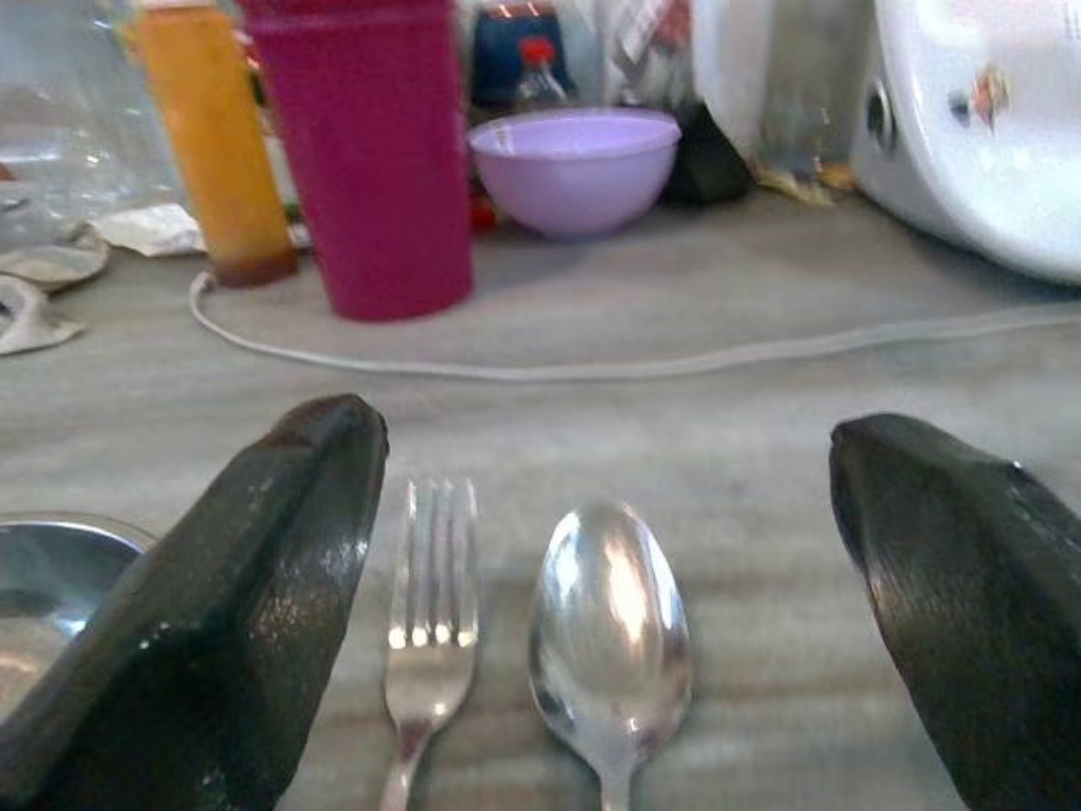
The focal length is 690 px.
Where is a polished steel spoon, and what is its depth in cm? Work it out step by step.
Position in the image: (608, 631)
Endpoints: (529, 655), (691, 655)
Size in the image = 691 − 529 = 162 px
True size ≈ 4.0 cm
Depth = focal length × true size ÷ size in the image = 690 × 4.0 ÷ 162 = 17.0 cm
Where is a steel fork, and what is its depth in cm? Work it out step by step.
Position in the image: (431, 634)
Endpoints: (388, 640), (477, 648)
Size in the image = √((477 − 388)² + (648 − 640)²) = 89 px
True size ≈ 2.4 cm
Depth = focal length × true size ÷ size in the image = 690 × 2.4 ÷ 89 = 18.6 cm
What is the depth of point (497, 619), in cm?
18.8
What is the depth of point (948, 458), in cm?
7.9
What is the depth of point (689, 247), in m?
0.437
